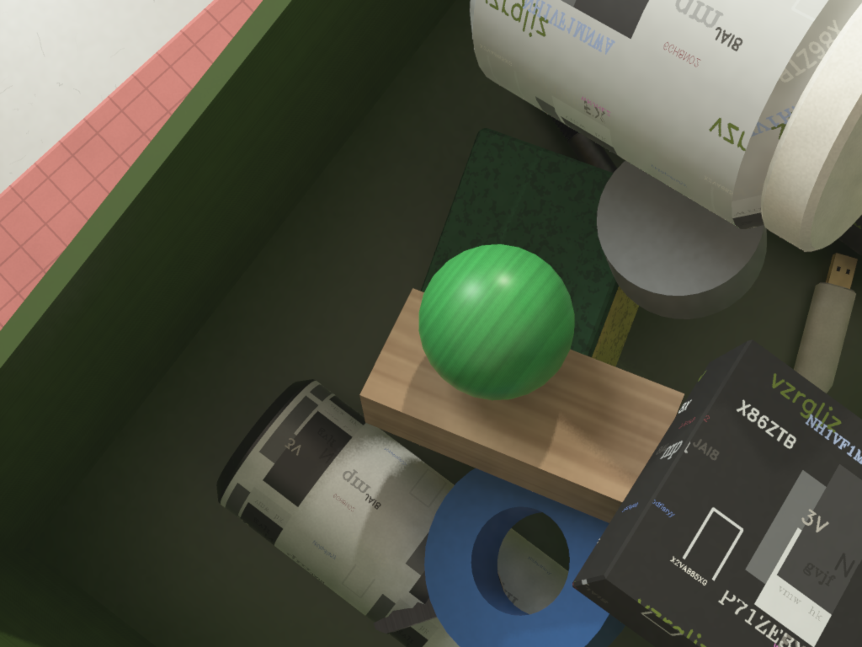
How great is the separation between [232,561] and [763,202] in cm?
24.5

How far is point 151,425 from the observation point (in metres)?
0.516

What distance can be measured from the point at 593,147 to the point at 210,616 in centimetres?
21.7

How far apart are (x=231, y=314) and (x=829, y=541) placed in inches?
9.45

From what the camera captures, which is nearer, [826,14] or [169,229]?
[826,14]

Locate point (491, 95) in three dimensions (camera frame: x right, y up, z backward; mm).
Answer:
(22, 85, -531)

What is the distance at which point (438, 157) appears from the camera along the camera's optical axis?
52.8cm

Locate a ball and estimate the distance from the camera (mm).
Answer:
(496, 322), 370 mm

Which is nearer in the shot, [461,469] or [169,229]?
[169,229]

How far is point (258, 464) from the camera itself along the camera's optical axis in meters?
0.462

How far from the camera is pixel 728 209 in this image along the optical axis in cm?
36.8

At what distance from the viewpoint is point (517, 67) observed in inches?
15.21

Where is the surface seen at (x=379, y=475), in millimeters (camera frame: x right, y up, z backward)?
(-17, -50, -465)

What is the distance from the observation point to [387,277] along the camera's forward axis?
52.3 cm

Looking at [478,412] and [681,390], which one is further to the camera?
[681,390]

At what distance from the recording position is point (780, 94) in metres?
0.339

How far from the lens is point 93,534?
51.1 centimetres
